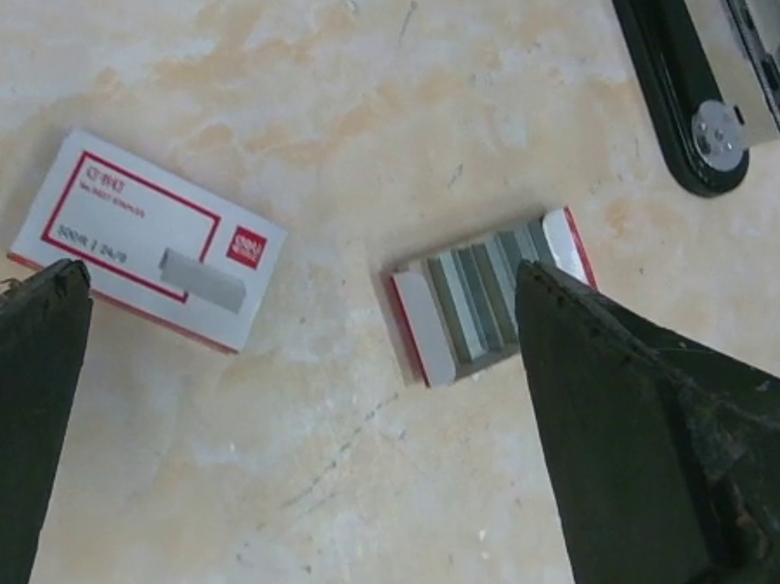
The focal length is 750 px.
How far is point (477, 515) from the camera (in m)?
0.240
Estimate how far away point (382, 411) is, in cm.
23.4
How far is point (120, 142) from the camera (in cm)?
21.9
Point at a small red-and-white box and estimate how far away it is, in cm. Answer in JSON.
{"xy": [174, 248], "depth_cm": 20.7}
